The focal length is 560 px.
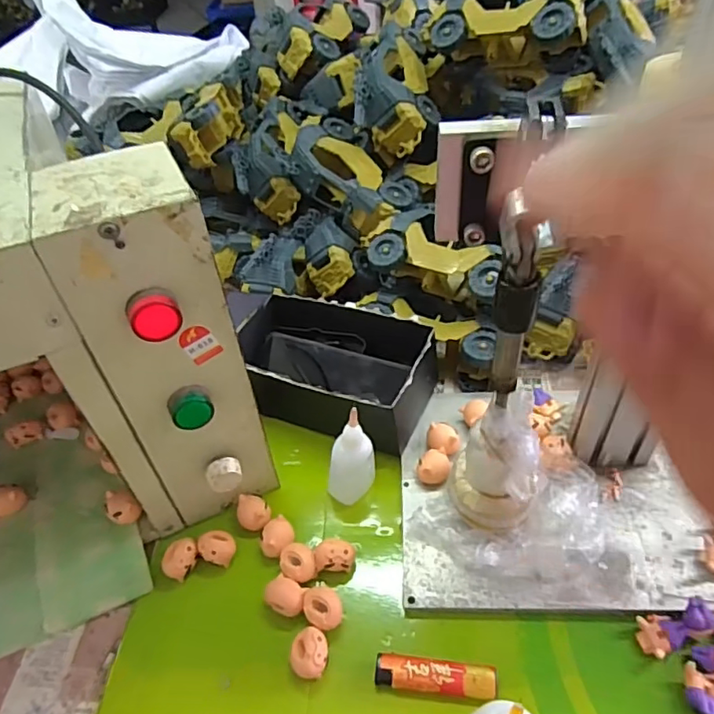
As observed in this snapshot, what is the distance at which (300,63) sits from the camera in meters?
0.695

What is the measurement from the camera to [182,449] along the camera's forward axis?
1.332 feet

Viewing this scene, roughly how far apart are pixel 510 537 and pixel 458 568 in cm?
4.7

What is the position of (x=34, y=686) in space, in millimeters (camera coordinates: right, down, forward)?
(-228, 233, 394)

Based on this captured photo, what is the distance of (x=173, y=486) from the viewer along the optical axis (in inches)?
16.84

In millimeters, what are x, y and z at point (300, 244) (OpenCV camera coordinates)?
(-63, -127, 629)

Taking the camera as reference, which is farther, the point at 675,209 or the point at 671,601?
the point at 671,601

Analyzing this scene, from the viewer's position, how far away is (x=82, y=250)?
11.28 inches

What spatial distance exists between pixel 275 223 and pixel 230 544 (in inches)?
15.67

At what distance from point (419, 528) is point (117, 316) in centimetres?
26.9

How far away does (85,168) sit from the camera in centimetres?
32.4

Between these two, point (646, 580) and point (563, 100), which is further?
point (563, 100)

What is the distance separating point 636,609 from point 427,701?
0.162m

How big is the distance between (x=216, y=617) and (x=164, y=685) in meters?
0.053

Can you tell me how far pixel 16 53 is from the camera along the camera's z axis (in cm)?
85.4

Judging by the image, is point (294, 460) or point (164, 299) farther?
point (294, 460)

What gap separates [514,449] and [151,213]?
10.16 inches

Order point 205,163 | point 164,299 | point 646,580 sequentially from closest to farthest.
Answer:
point 164,299 → point 646,580 → point 205,163

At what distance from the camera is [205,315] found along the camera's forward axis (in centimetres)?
34.5

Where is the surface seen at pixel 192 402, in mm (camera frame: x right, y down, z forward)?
(-109, 30, 369)

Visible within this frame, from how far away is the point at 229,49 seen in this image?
2.693ft

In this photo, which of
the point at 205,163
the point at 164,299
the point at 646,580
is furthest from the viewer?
the point at 205,163

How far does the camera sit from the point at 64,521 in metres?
0.461
